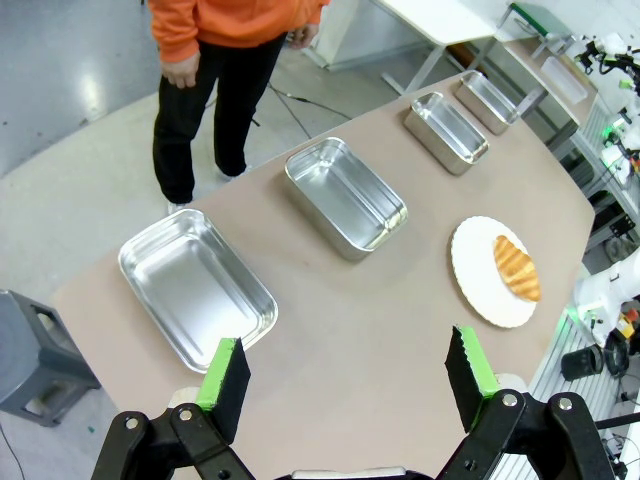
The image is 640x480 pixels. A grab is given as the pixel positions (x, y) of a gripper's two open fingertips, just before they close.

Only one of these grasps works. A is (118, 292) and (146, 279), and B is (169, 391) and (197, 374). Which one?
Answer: A

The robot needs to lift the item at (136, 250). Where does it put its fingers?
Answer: [[207, 267], [242, 247]]

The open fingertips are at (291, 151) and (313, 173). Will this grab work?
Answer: Yes

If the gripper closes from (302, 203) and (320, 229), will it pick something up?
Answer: No

